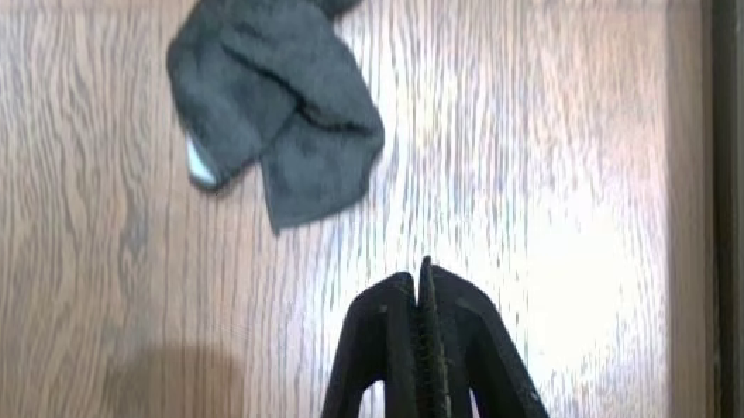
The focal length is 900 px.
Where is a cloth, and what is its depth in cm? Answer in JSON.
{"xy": [276, 109], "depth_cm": 58.2}
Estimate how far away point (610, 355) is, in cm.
61.1
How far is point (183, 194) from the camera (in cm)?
60.7
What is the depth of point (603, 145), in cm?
61.4
